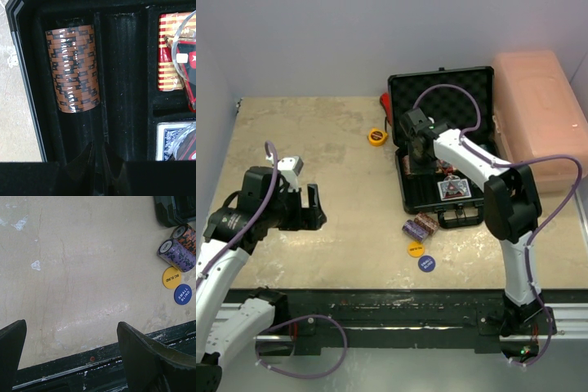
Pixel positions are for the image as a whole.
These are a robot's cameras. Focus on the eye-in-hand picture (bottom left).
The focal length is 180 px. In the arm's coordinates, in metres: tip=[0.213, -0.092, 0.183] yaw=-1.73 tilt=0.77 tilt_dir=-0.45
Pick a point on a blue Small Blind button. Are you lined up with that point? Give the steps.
Blue Small Blind button: at (182, 294)
Going straight down, the gripper lands at: (48, 298)
Error right in the image ≈ 0.298 m
Error up in the image ≈ 0.000 m
Image right, in the arm's axes = (cos(yaw), sin(yaw)) = (cos(-1.73), sin(-1.73)) = (-0.159, -0.987)
Image up, in the arm's axes = (-sin(yaw), cos(yaw)) = (0.987, -0.159)
Move = error right × image right + error up × image up = 0.298 × (-0.159, -0.987) + 0.000 × (0.987, -0.159) = (-0.047, -0.294) m
Goal = tip + move = (0.213, -0.092) + (-0.047, -0.294) = (0.166, -0.386) m
Length of the move = √((-0.047)² + (-0.294)²) = 0.298 m
Lined up (within 0.02 m)? 0.298 ≥ 0.02, so no
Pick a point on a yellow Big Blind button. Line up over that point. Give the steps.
Yellow Big Blind button: at (171, 278)
Going straight down, the gripper lands at: (48, 298)
Error right in the image ≈ 0.262 m
Error up in the image ≈ 0.037 m
Image right, in the arm's axes = (cos(yaw), sin(yaw)) = (cos(-1.73), sin(-1.73)) = (-0.159, -0.987)
Image up, in the arm's axes = (-sin(yaw), cos(yaw)) = (0.987, -0.159)
Move = error right × image right + error up × image up = 0.262 × (-0.159, -0.987) + 0.037 × (0.987, -0.159) = (-0.005, -0.264) m
Goal = tip + move = (0.213, -0.092) + (-0.005, -0.264) = (0.208, -0.356) m
Length of the move = √((-0.005)² + (-0.264)²) = 0.264 m
Lined up to begin with (within 0.02 m)? 0.264 ≥ 0.02, so no
